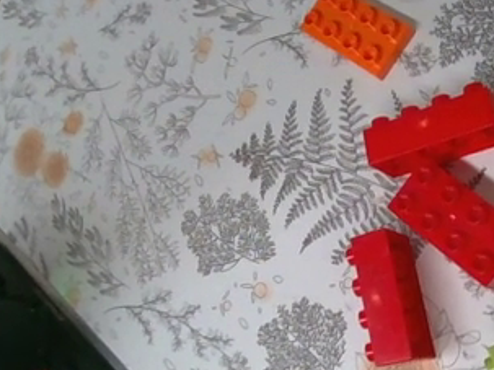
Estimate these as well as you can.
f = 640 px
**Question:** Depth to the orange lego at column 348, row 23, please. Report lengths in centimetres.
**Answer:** Roughly 35.7 cm.

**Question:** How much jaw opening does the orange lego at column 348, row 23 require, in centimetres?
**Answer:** Roughly 3.2 cm.

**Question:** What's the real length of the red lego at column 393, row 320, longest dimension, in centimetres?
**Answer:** Roughly 6.2 cm.

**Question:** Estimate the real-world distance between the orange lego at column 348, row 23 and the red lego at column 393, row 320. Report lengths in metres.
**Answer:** Roughly 0.170 m.

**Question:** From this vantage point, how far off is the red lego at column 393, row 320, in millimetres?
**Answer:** Roughly 295 mm.

